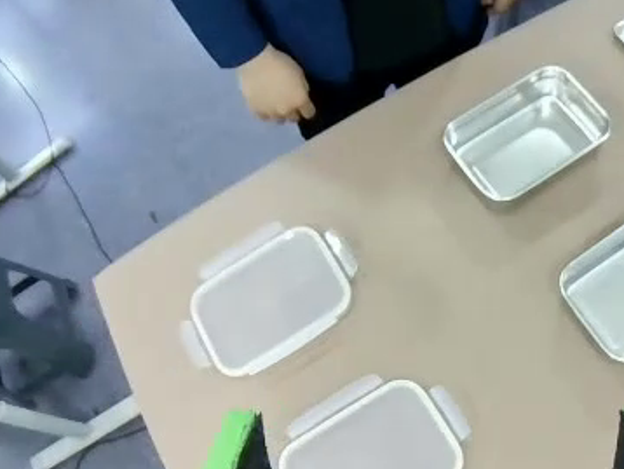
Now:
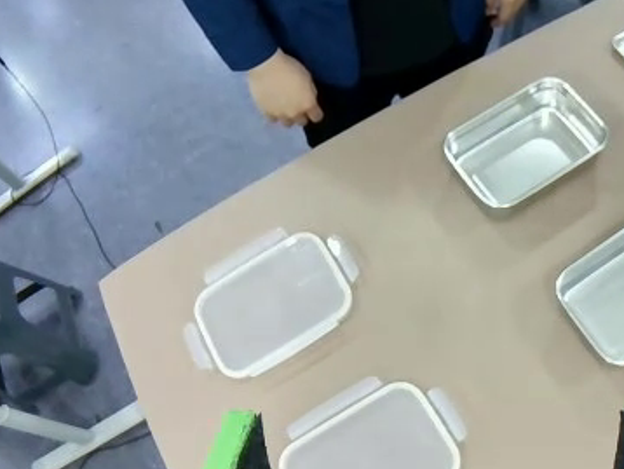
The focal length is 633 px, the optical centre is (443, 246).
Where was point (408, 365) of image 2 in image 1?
[410, 362]
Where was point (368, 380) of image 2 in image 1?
[369, 378]
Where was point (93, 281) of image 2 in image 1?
[88, 275]
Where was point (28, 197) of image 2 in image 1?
[23, 189]
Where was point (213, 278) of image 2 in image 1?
[209, 274]
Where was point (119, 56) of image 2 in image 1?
[112, 45]
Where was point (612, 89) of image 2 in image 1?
[614, 79]
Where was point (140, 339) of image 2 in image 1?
[136, 337]
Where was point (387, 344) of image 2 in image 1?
[387, 340]
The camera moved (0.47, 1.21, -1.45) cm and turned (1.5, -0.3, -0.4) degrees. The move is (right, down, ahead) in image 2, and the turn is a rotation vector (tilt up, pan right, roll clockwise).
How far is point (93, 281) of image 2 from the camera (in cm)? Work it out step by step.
Match in image 1: (88, 275)
Lens distortion: too large to triangulate
Depth by eye ≈ 180.5 cm
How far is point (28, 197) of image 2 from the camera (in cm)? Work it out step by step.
Match in image 1: (23, 189)
Lens distortion: too large to triangulate
Depth by eye ≈ 194.9 cm
